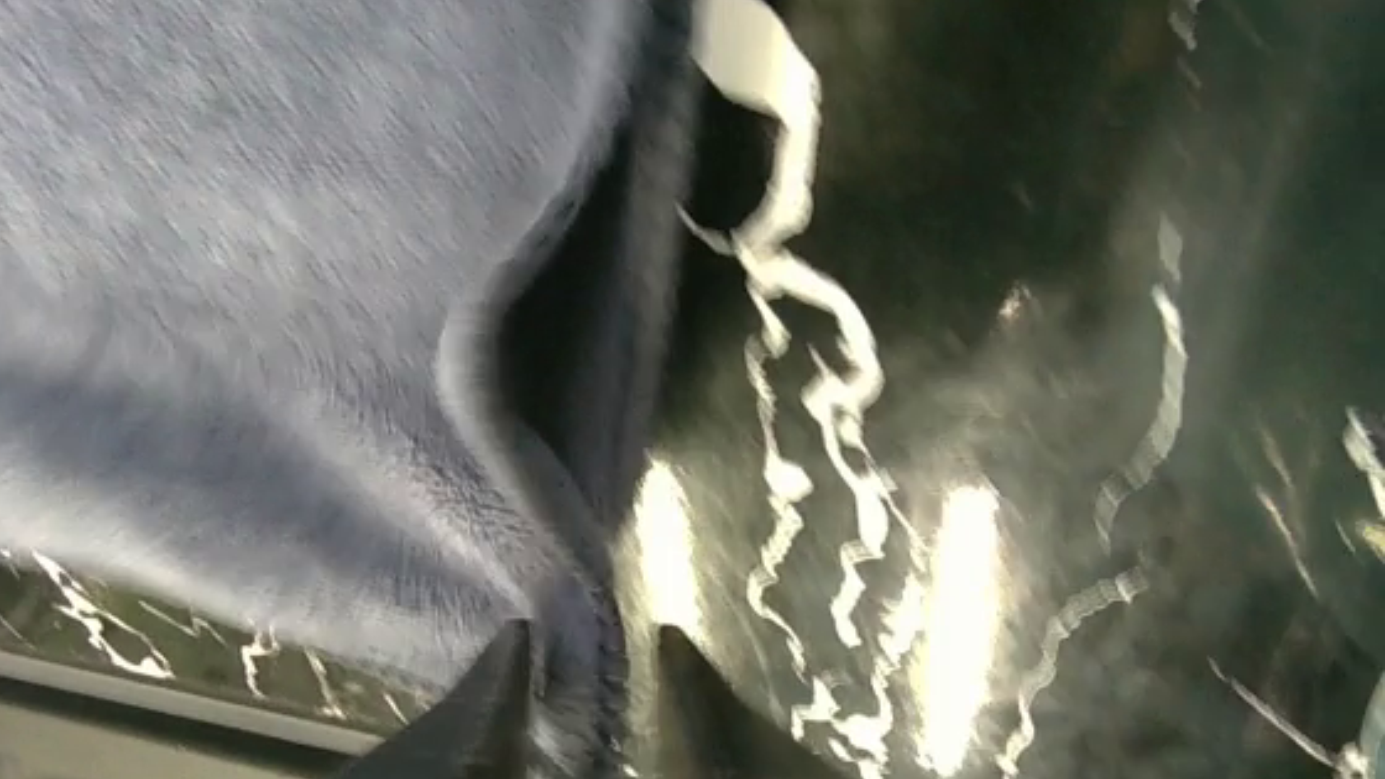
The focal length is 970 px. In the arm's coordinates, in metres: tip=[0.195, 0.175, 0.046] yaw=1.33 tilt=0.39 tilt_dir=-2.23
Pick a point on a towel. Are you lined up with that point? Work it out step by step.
Towel: at (171, 211)
Going straight down, the gripper lands at: (592, 643)
Gap right in the picture ≈ -0.081 m
Gap up in the picture ≈ 0.048 m
Picture right, in the arm's axes = (cos(yaw), sin(yaw)) = (cos(1.33), sin(1.33)) = (0.238, 0.971)
Picture up, in the arm's axes = (-sin(yaw), cos(yaw)) = (-0.971, 0.238)
Move = gap right × picture right + gap up × picture up = -0.081 × (0.238, 0.971) + 0.048 × (-0.971, 0.238) = (-0.066, -0.067) m
New position = tip + move = (0.195, 0.175) + (-0.066, -0.067) = (0.129, 0.108) m
Length of the move = √((-0.066)² + (-0.067)²) = 0.094 m
Lined up (within 0.02 m)? 0.094 ≥ 0.02, so no
